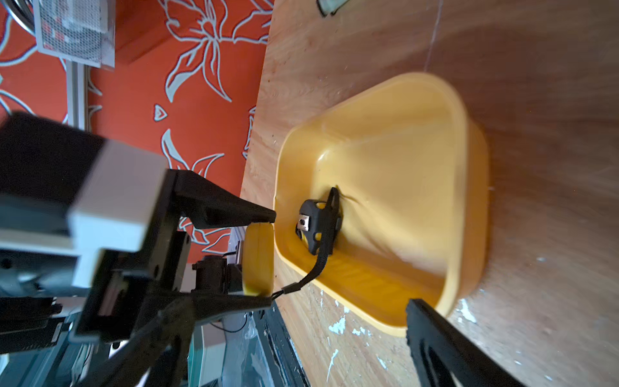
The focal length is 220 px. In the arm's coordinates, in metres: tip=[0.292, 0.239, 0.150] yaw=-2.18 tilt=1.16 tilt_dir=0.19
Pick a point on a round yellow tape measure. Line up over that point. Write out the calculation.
Round yellow tape measure: pixel (258, 258)
Going straight down, the gripper lands at: (459, 285)
Offset right in the image ~ -0.072 m
Offset up in the image ~ 0.018 m
Image right, in the arm's axes = (cos(yaw), sin(yaw)) = (cos(-2.18), sin(-2.18)) = (-0.572, -0.820)
Image up, in the arm's axes = (-sin(yaw), cos(yaw)) = (0.820, -0.572)
Move = offset right * image right + offset up * image up = -0.072 * (-0.572, -0.820) + 0.018 * (0.820, -0.572) = (0.056, 0.049) m
Target = tip + move = (0.292, 0.239) + (0.056, 0.049) = (0.348, 0.288) m
Length of the move = sqrt(0.056**2 + 0.049**2) = 0.074 m
Lined up to begin with (within 0.02 m)? 0.074 >= 0.02, so no
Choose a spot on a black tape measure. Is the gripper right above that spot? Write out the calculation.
Black tape measure: pixel (318, 228)
Going straight down, the gripper lands at: (459, 285)
Offset right in the image ~ -0.134 m
Offset up in the image ~ 0.045 m
Image right, in the arm's axes = (cos(yaw), sin(yaw)) = (cos(-2.18), sin(-2.18)) = (-0.572, -0.820)
Image up, in the arm's axes = (-sin(yaw), cos(yaw)) = (0.820, -0.572)
Move = offset right * image right + offset up * image up = -0.134 * (-0.572, -0.820) + 0.045 * (0.820, -0.572) = (0.114, 0.084) m
Target = tip + move = (0.292, 0.239) + (0.114, 0.084) = (0.406, 0.323) m
Length of the move = sqrt(0.114**2 + 0.084**2) = 0.142 m
Lined up (within 0.02 m)? 0.142 >= 0.02, so no
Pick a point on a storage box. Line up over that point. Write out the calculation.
Storage box: pixel (402, 151)
Going straight down, the gripper lands at: (459, 285)
Offset right in the image ~ -0.033 m
Offset up in the image ~ 0.112 m
Image right, in the arm's axes = (cos(yaw), sin(yaw)) = (cos(-2.18), sin(-2.18)) = (-0.572, -0.820)
Image up, in the arm's axes = (-sin(yaw), cos(yaw)) = (0.820, -0.572)
Move = offset right * image right + offset up * image up = -0.033 * (-0.572, -0.820) + 0.112 * (0.820, -0.572) = (0.111, -0.037) m
Target = tip + move = (0.292, 0.239) + (0.111, -0.037) = (0.403, 0.202) m
Length of the move = sqrt(0.111**2 + (-0.037)**2) = 0.117 m
Lined up to begin with (within 0.02 m)? 0.117 >= 0.02, so no
